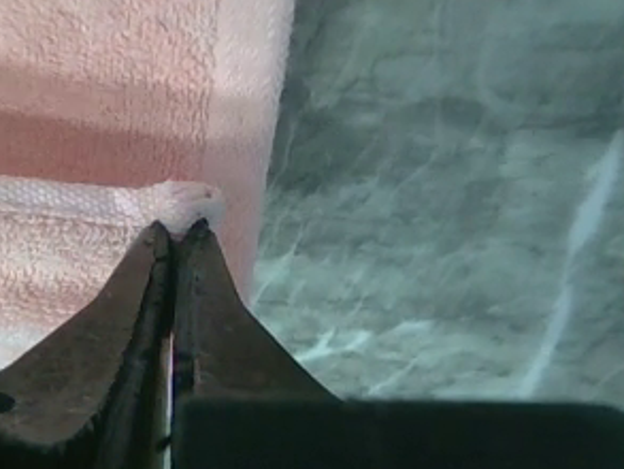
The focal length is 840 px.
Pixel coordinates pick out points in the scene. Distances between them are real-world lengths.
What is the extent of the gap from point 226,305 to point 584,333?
0.443ft

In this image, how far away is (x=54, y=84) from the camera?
17.0 cm

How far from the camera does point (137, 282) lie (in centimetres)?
11.2

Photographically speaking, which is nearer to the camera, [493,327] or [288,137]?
[288,137]

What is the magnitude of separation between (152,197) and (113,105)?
1.10 inches

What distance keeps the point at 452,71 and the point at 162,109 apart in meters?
0.060

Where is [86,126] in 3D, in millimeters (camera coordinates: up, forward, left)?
(23, 177, 49)

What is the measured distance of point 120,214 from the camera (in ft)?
0.544

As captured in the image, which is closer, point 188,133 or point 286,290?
point 188,133

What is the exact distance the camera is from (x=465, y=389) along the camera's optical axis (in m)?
0.230

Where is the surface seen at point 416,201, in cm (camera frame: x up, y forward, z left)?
(0.8, 19.1, -2.3)

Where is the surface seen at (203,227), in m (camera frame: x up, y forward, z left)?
(0.001, 0.144, 0.019)

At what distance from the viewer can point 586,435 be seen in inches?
1.40

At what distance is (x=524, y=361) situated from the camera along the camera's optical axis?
0.730 ft

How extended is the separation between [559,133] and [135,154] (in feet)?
0.293

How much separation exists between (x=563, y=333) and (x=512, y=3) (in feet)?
0.296

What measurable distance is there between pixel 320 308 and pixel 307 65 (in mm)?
68

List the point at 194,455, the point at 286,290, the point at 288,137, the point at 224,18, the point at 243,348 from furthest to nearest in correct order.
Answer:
the point at 286,290
the point at 288,137
the point at 224,18
the point at 243,348
the point at 194,455

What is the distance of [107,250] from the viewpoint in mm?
169

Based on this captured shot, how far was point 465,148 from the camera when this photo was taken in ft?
0.596

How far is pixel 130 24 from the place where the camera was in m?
0.161

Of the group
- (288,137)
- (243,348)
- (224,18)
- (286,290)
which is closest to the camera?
(243,348)

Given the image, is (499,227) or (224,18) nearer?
(224,18)
